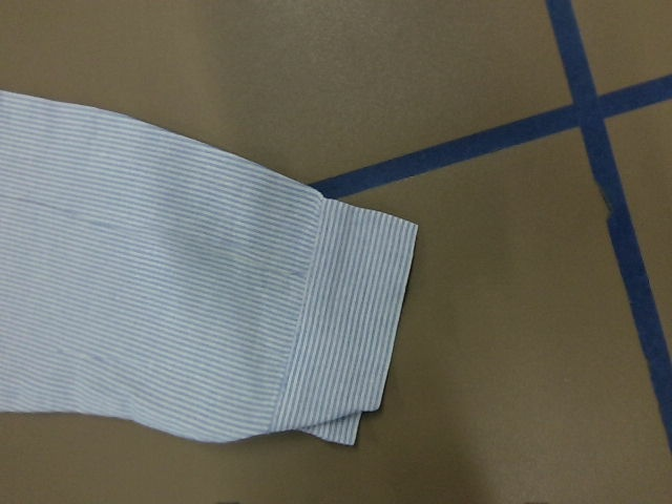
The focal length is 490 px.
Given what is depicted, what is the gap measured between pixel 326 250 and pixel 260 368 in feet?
0.201

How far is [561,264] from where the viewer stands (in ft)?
0.687

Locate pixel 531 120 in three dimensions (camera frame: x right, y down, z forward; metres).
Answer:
(0.084, -0.056, 0.209)

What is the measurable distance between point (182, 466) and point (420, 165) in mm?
185

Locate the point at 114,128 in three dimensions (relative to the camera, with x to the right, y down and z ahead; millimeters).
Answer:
(-106, -58, 232)

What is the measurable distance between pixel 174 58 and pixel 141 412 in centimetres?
16.8

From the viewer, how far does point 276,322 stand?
22.2 centimetres

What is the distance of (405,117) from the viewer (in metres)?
0.216

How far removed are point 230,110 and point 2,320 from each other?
154 millimetres

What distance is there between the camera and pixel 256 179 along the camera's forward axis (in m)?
0.221

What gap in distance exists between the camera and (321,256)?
8.61 inches

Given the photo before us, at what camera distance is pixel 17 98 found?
239mm

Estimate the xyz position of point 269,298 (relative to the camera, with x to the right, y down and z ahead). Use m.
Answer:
(-0.031, 0.022, 0.223)

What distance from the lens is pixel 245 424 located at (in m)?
0.218

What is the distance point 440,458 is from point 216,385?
0.107 metres

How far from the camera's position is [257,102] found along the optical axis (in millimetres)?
226

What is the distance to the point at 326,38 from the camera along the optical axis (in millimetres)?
220

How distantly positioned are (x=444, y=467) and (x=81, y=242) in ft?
0.663
